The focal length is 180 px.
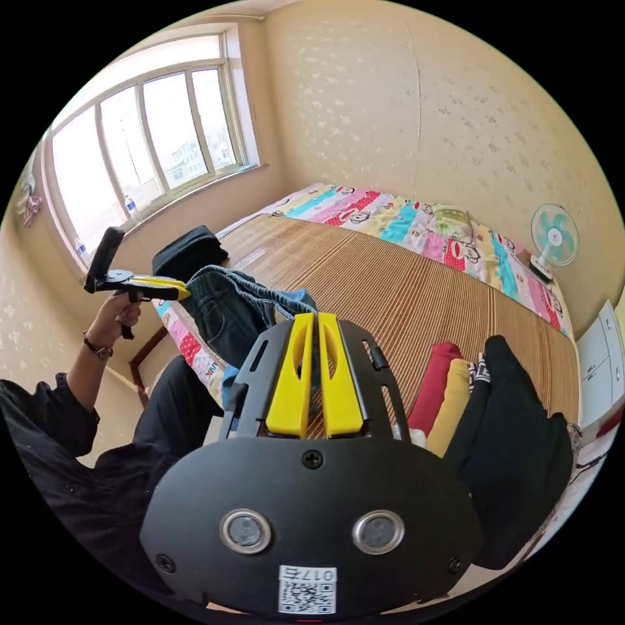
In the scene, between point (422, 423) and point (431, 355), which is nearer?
point (422, 423)

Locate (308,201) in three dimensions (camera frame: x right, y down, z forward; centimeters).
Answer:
(-3.7, -91.1, 125.2)

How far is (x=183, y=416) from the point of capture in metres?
0.443

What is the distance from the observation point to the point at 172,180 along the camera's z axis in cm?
101.8

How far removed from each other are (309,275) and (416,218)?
2.913ft

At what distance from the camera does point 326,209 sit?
3.667ft

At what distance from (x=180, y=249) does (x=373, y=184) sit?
4.982 feet

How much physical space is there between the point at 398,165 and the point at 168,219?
183.4 cm

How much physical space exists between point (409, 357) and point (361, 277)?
347 mm

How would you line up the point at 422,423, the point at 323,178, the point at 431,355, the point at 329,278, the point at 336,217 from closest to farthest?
the point at 422,423 → the point at 431,355 → the point at 329,278 → the point at 336,217 → the point at 323,178

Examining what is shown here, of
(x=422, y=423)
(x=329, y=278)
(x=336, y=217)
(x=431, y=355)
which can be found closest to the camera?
(x=422, y=423)

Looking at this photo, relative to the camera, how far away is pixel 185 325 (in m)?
0.602

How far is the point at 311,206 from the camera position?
1.172 metres

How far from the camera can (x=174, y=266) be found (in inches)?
27.22

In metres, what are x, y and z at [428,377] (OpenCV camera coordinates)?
(0.272, 0.137, 0.370)

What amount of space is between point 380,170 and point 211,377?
1749 millimetres

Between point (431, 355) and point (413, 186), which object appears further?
point (413, 186)

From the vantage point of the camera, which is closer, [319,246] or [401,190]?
[319,246]

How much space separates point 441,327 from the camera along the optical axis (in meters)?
0.497

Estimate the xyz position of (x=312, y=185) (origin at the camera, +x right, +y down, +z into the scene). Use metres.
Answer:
(-0.002, -1.303, 1.509)

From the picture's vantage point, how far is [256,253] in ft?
2.783

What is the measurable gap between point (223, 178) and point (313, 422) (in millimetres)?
1853

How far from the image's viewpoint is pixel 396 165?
3.390 feet
